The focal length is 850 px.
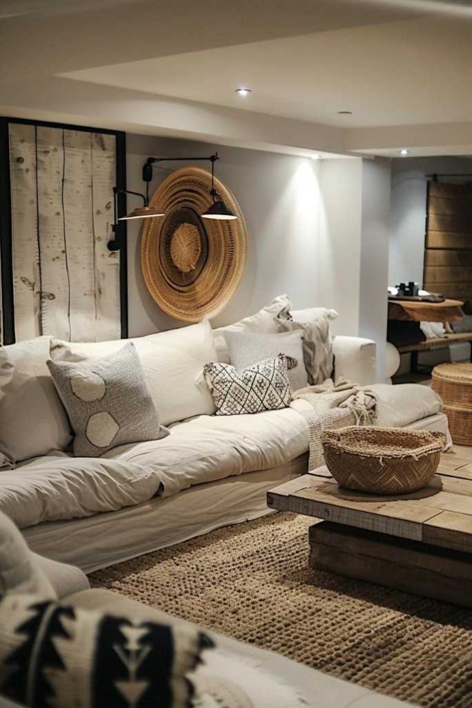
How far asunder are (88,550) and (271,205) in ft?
10.4

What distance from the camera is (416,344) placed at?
7457 millimetres

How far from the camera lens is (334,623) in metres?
3.10

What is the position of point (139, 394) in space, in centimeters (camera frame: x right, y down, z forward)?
(-47, 20, 412)

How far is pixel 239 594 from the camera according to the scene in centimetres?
337

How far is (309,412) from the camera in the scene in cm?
464

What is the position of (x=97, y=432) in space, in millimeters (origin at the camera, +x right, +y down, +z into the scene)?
(-637, 362, 3932)

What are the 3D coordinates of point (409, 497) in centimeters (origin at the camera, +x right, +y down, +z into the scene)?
(69, 57, 338)

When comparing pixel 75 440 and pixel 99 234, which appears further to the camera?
pixel 99 234

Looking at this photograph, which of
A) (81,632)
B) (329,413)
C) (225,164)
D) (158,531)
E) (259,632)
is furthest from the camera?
(225,164)

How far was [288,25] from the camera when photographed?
8.59ft

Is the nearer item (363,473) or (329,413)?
(363,473)

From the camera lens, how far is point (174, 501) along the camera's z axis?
385 centimetres

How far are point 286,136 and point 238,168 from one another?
397 millimetres

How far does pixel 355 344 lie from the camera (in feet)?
18.3

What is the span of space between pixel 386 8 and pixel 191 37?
26.5 inches

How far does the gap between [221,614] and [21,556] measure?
1594mm

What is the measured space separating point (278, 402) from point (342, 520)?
1479mm

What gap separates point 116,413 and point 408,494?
1413 mm

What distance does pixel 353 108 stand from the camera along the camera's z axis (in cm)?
498

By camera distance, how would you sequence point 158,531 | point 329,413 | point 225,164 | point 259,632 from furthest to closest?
point 225,164 → point 329,413 → point 158,531 → point 259,632

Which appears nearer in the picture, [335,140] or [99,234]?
[99,234]

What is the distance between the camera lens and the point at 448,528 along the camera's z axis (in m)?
3.03
